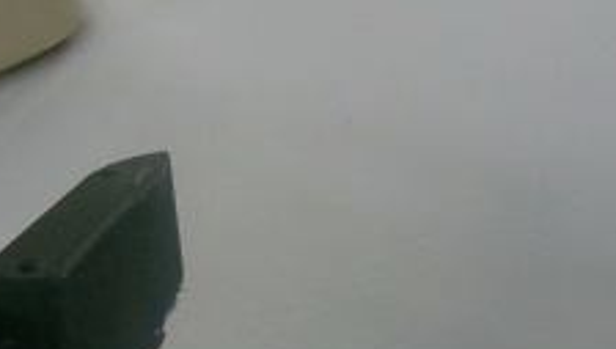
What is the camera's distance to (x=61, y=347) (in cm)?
7.0

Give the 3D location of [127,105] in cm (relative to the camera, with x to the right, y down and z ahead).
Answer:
(-6.7, -2.6, 23.2)

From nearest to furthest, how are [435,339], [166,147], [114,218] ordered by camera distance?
[114,218] < [435,339] < [166,147]

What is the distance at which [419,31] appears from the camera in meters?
0.24

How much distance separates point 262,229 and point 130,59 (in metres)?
0.10

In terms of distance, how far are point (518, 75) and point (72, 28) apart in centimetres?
17.6

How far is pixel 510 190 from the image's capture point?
0.19 metres

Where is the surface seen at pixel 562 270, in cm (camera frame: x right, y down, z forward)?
(7.6, 2.9, 17.1)

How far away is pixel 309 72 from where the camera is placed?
0.763 ft

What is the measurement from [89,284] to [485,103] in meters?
0.17

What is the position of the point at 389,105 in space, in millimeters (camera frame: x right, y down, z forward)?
(30, -25, 218)

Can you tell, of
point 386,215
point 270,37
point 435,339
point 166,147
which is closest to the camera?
point 435,339

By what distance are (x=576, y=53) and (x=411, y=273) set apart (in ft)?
0.38

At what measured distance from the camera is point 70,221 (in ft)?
0.26

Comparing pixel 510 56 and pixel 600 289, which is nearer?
pixel 600 289

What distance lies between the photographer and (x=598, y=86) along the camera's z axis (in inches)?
8.41

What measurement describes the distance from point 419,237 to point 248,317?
5.7 cm

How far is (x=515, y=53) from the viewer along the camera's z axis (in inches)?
8.96

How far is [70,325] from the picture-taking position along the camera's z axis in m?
0.07

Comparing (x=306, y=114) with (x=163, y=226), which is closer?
(x=163, y=226)

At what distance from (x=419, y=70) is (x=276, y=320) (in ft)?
0.36

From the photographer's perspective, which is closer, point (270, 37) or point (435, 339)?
point (435, 339)

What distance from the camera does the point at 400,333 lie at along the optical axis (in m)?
0.17
